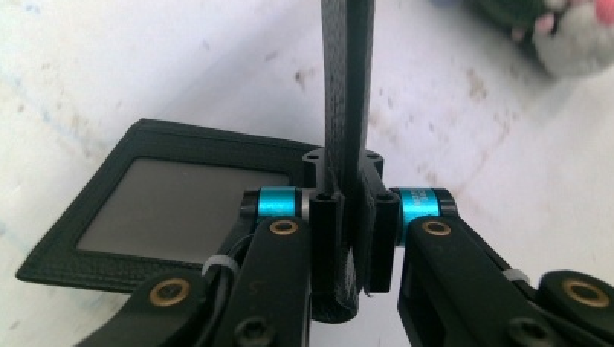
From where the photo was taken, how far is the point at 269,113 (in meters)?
0.20

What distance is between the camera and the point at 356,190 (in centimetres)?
9.4

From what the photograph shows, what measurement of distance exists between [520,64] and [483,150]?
6.8 cm

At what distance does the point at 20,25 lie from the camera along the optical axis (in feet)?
0.61

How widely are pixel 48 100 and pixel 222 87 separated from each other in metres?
0.09

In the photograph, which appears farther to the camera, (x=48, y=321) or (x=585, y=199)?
(x=585, y=199)

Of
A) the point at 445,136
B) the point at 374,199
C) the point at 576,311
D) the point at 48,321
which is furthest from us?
the point at 445,136

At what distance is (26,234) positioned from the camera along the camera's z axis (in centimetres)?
17.4

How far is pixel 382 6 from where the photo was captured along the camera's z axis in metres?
0.21

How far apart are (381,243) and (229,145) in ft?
0.40

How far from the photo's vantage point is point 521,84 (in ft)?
0.73

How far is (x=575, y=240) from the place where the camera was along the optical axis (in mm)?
213

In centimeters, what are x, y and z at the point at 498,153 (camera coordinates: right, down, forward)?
(12.5, -1.3, 21.3)

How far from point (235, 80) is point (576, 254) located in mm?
243

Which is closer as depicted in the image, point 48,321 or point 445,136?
point 48,321

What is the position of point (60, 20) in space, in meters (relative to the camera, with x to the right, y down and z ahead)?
(-0.141, -0.087, 0.189)

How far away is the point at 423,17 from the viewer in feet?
0.72

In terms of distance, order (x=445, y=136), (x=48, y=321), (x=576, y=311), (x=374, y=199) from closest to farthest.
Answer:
(x=576, y=311), (x=374, y=199), (x=48, y=321), (x=445, y=136)

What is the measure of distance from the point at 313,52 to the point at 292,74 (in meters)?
0.02

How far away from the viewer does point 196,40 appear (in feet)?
0.65

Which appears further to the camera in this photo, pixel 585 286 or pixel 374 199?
pixel 374 199

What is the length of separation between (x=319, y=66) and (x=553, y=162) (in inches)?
6.60

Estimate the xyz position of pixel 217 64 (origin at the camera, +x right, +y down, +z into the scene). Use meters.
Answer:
(-0.053, -0.064, 0.197)
